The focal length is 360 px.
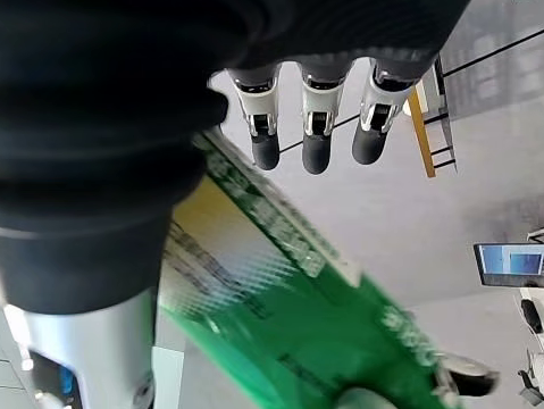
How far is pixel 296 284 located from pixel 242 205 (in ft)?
0.134

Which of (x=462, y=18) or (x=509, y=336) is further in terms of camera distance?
(x=509, y=336)

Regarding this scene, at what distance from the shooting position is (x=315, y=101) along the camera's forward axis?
0.535 feet

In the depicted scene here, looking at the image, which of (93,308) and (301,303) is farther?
(301,303)

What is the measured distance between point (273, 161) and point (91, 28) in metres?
0.175

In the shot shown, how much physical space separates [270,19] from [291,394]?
0.477 feet

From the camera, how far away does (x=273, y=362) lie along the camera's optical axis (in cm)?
15.3

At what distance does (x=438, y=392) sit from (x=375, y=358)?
0.119 feet

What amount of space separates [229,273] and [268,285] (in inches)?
0.67

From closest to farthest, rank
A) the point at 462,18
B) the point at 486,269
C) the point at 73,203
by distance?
the point at 73,203 → the point at 462,18 → the point at 486,269

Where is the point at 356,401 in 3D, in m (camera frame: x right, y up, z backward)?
(0.038, -0.089, -0.151)

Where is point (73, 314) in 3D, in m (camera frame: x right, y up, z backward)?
(-0.039, -0.022, -0.070)

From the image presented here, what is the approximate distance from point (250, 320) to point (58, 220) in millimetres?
107

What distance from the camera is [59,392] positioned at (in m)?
0.083

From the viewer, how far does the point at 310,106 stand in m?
0.167

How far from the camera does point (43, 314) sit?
2.73 inches

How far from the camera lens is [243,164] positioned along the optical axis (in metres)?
0.150

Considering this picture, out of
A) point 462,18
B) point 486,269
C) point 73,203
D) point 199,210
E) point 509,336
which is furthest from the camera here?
point 509,336

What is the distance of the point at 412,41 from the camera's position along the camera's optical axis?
0.095 meters

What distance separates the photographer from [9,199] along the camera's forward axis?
0.055 meters

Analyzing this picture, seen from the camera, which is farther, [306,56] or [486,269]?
[486,269]

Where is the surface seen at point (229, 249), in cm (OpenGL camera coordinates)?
(-1.7, -1.9, -14.6)

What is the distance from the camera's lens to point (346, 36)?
3.72 inches
